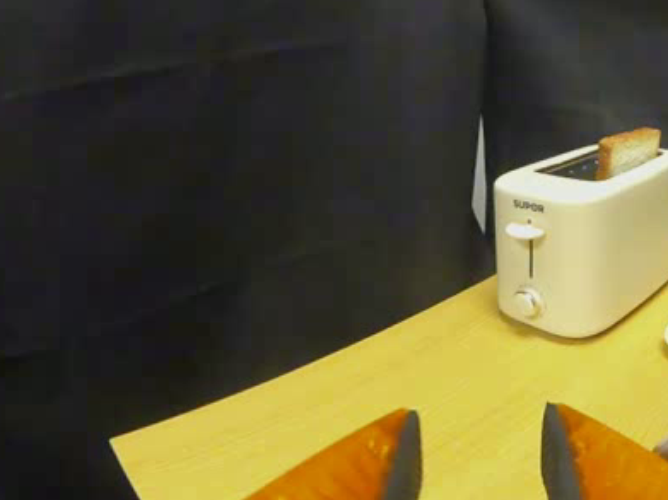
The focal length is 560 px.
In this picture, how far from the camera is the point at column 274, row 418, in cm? 43.3 centimeters.
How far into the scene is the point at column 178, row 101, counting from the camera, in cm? 69.5 centimeters.
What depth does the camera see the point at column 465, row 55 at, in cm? 86.5 centimeters.
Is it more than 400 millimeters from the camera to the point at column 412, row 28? Yes.
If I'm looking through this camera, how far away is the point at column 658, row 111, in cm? 68.2 centimeters.
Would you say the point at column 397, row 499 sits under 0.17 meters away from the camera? Yes.
